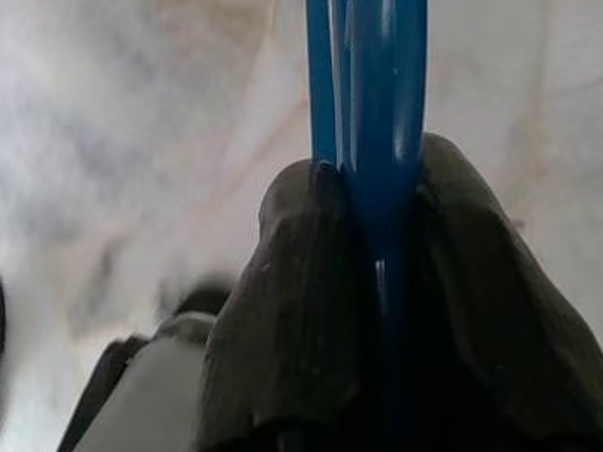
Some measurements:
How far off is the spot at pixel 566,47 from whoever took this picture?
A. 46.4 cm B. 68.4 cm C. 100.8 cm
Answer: B. 68.4 cm
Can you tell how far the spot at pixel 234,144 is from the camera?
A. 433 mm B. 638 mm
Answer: B. 638 mm
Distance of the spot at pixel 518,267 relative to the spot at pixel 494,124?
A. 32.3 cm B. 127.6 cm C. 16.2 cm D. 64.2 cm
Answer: D. 64.2 cm
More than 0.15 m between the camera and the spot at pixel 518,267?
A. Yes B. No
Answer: B. No
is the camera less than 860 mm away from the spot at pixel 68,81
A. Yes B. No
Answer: A. Yes
